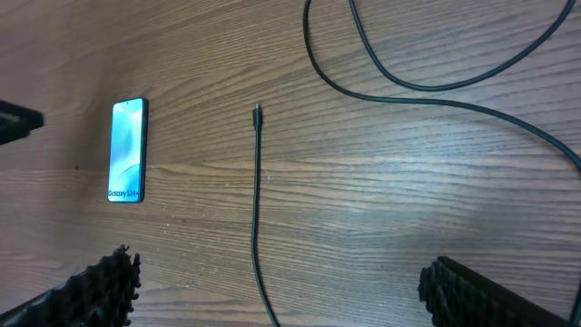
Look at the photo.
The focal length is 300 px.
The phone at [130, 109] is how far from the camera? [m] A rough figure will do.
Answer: 0.45 m
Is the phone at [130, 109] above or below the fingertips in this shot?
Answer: above
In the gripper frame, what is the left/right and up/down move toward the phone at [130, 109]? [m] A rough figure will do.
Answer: 0.25 m left, then 0.04 m down
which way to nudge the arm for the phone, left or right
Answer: left
